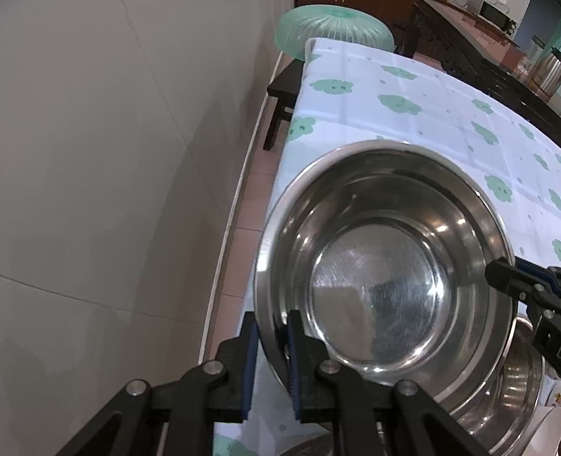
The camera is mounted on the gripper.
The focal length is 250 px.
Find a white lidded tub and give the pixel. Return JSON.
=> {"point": null}
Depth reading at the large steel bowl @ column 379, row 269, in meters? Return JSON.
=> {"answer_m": 0.173}
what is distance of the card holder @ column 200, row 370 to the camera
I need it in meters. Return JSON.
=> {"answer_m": null}
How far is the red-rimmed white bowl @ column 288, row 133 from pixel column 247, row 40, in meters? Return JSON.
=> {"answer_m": null}
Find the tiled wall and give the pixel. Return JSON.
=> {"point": [94, 159]}
